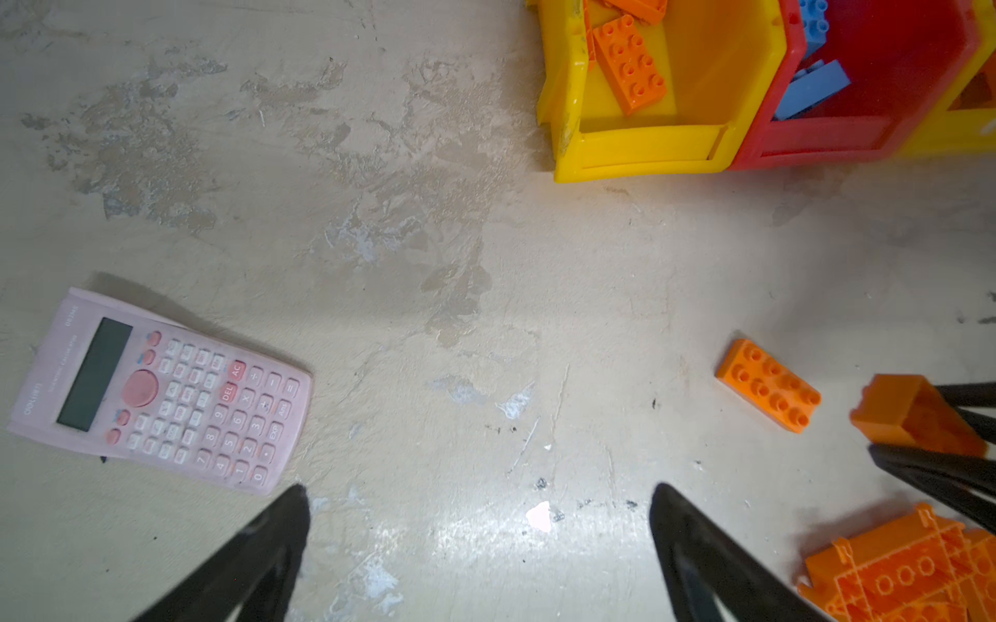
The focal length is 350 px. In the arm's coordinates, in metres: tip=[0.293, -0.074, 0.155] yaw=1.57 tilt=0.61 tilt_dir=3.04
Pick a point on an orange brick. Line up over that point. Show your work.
Orange brick: pixel (752, 372)
Going straight down, the gripper lands at: (460, 412)
Gap right in the picture ~ 0.202 m
Gap up in the picture ~ 0.023 m
Picture right, in the arm's axes = (cos(yaw), sin(yaw)) = (cos(1.57), sin(1.57)) = (0.001, 1.000)
Picture up, in the arm's axes = (-sin(yaw), cos(yaw)) = (-1.000, 0.001)
Move = gap right * picture right + gap up * picture up = 0.202 * (0.001, 1.000) + 0.023 * (-1.000, 0.001) = (-0.023, 0.202) m
Goal = tip + move = (0.293, -0.074) + (-0.023, 0.202) = (0.270, 0.128) m
Length of the move = sqrt((-0.023)**2 + 0.202**2) = 0.203 m
Already lined up (within 0.02 m)? 0.203 >= 0.02, so no
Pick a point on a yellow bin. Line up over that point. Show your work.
Yellow bin: pixel (717, 42)
Going straight down, the gripper lands at: (460, 412)
Gap right in the picture ~ 0.164 m
Gap up in the picture ~ 0.221 m
Picture right, in the arm's axes = (cos(yaw), sin(yaw)) = (cos(1.57), sin(1.57)) = (0.001, 1.000)
Picture up, in the arm's axes = (-sin(yaw), cos(yaw)) = (-1.000, 0.001)
Move = gap right * picture right + gap up * picture up = 0.164 * (0.001, 1.000) + 0.221 * (-1.000, 0.001) = (-0.221, 0.164) m
Goal = tip + move = (0.293, -0.074) + (-0.221, 0.164) = (0.072, 0.090) m
Length of the move = sqrt((-0.221)**2 + 0.164**2) = 0.275 m
Already lined up (within 0.02 m)? 0.275 >= 0.02, so no
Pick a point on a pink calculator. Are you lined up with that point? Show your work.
Pink calculator: pixel (136, 390)
Going straight down, the gripper lands at: (460, 412)
Gap right in the picture ~ -0.193 m
Gap up in the picture ~ 0.018 m
Picture right, in the arm's axes = (cos(yaw), sin(yaw)) = (cos(1.57), sin(1.57)) = (0.001, 1.000)
Picture up, in the arm's axes = (-sin(yaw), cos(yaw)) = (-1.000, 0.001)
Move = gap right * picture right + gap up * picture up = -0.193 * (0.001, 1.000) + 0.018 * (-1.000, 0.001) = (-0.018, -0.193) m
Goal = tip + move = (0.293, -0.074) + (-0.018, -0.193) = (0.275, -0.267) m
Length of the move = sqrt((-0.018)**2 + (-0.193)**2) = 0.194 m
Lined up (within 0.02 m)? 0.194 >= 0.02, so no
